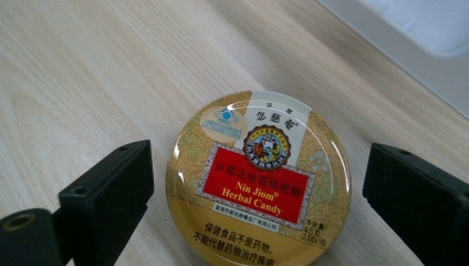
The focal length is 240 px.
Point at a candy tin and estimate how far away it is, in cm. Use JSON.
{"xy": [258, 175], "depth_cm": 9.0}
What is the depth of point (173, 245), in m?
0.10
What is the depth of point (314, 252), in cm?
8.3
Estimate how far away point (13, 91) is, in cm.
12.7
